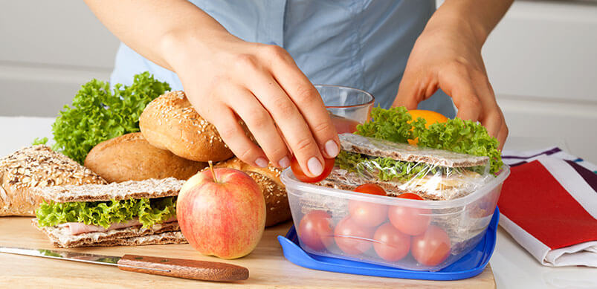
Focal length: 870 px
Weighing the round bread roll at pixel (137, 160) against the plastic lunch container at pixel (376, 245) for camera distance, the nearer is the plastic lunch container.
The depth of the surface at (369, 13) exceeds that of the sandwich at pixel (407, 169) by 400 mm.
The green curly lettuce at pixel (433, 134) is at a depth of 799 mm.
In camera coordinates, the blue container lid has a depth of 743 mm.
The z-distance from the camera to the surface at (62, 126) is 1015 mm.
